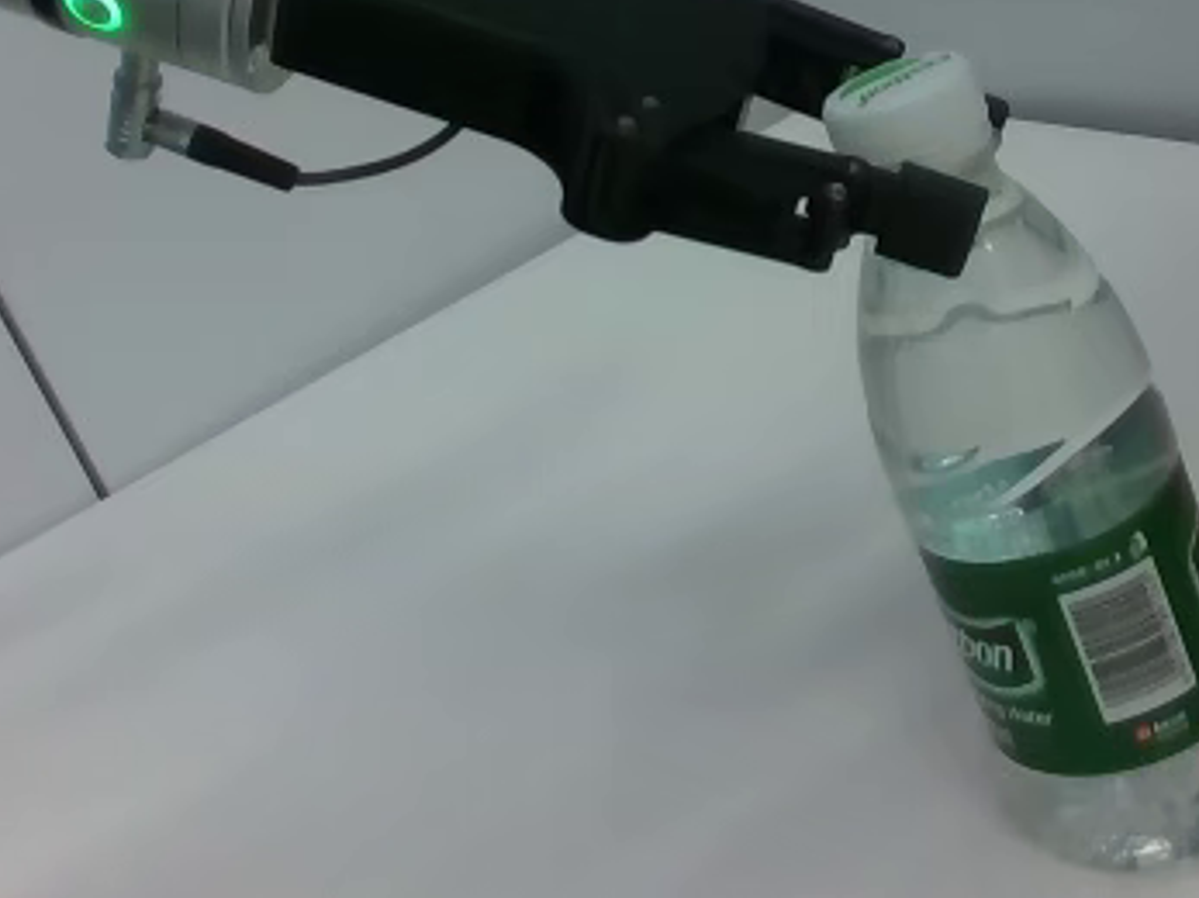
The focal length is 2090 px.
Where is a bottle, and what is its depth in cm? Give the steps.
Position in the image: (1024, 430)
Opposite edges: (888, 64), (1179, 859)
Apparent size = √((1179 − 888)² + (859 − 64)²) = 847 px
Actual size ≈ 18.0 cm
Depth = focal length × actual size / apparent size = 2090 × 18.0 / 847 = 44.4 cm
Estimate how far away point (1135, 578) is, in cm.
41.9
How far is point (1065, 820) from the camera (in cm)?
44.8
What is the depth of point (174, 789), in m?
0.648
